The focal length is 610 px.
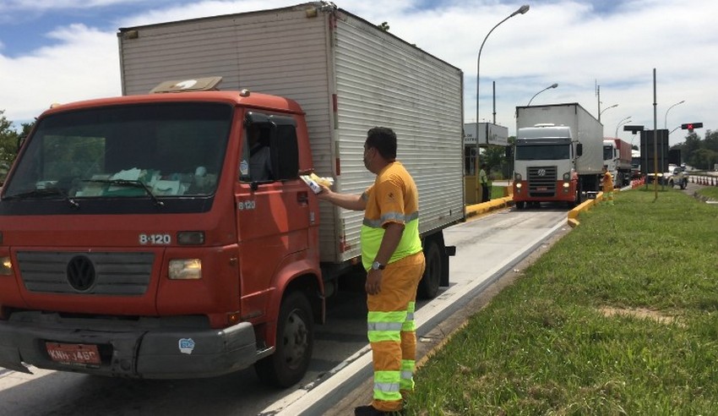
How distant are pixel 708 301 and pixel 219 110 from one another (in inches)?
201

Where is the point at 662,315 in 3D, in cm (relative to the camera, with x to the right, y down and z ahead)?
(296, 105, 596)

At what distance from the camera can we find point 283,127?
451cm

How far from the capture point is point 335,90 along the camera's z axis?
208 inches

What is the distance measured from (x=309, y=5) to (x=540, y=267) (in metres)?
5.31

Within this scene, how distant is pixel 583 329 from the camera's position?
16.7 ft

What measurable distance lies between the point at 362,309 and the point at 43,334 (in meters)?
4.20

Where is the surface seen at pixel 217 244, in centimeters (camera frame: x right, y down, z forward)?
(-89, 23, 384)

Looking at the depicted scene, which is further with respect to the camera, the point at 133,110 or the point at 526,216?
the point at 526,216

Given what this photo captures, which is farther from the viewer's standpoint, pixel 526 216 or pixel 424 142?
pixel 526 216

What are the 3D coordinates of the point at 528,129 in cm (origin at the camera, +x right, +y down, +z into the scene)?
(662, -305, 2392)

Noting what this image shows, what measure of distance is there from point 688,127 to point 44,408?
3679 cm

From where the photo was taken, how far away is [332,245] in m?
5.38

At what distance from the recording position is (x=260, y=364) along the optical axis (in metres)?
4.66

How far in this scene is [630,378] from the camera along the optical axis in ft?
13.2

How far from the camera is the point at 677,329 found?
16.9 feet

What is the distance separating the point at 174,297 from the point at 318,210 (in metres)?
1.69

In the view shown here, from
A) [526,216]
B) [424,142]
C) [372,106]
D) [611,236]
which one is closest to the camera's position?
[372,106]

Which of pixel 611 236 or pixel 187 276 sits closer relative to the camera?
pixel 187 276

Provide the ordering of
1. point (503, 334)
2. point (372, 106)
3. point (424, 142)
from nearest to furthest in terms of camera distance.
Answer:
point (503, 334) < point (372, 106) < point (424, 142)

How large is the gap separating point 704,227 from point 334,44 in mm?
10896

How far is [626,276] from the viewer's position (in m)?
7.38

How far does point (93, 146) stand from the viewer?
4352 mm
